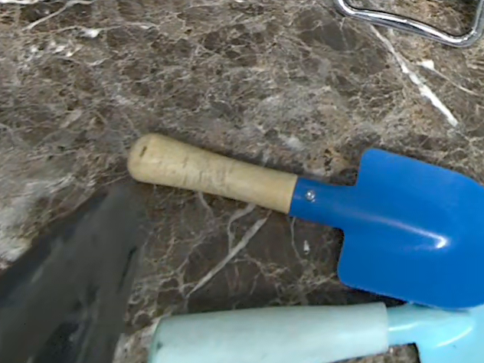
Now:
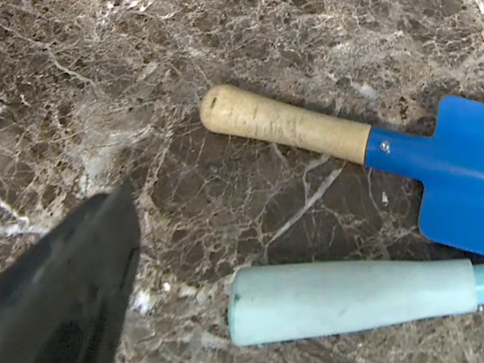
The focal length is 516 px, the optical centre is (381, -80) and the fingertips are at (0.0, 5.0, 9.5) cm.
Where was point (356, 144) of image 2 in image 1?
[283, 193]
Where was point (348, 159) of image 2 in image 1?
[273, 209]
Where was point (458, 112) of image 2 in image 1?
[379, 164]
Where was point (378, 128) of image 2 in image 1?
[304, 178]
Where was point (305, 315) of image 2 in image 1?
[227, 360]
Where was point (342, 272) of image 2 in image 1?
[264, 318]
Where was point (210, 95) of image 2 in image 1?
[140, 144]
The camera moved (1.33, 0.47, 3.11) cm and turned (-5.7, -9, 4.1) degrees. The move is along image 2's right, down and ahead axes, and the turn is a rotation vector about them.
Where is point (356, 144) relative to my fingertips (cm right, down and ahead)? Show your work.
Same point in image 1: (283, 193)
Lens distortion: small
With the camera's turn undone = (283, 193) rotated by (5.7, 9, -4.1) degrees = (384, 130)
Disparity in x = 384 - 356 = 28 px
Pixels from centre = 384 - 381 = 3 px
Depth = (focal length * move right - pixels from centre * move ahead) / disparity = (516 * 1.33 - 3 * 3.11) / 28 = (686.28 - 9.33) / 28 = 676.95 / 28 = 24.2 cm
Right of the camera ~ -1.2 cm
Down from the camera ~ 9.8 cm
From the fingertips = (right, down, depth) - fingertips = (-1.2, 9.8, 24.2) - (0.0, 5.0, 9.5) = (-1.2, 4.8, 14.7) cm
Would closing now pinch that exact spot? no
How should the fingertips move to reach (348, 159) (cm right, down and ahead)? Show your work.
Same point in image 1: (273, 209)
Lens distortion: small
With the camera's turn undone = (273, 209) rotated by (5.7, 9, -4.1) degrees = (376, 144)
Disparity in x = 376 - 348 = 28 px
Pixels from centre = 376 - 381 = -5 px
Depth = (focal length * move right - pixels from centre * move ahead) / disparity = (516 * 1.33 - (-5) * 3.11) / 28 = (686.28 - (-15.55)) / 28 = 701.83 / 28 = 25.1 cm
Right of the camera ~ -1.6 cm
Down from the camera ~ 10.9 cm
From the fingertips = (right, down, depth) - fingertips = (-1.6, 10.9, 25.1) - (0.0, 5.0, 9.5) = (-1.6, 5.9, 15.6) cm
Would closing now pinch that exact spot? no
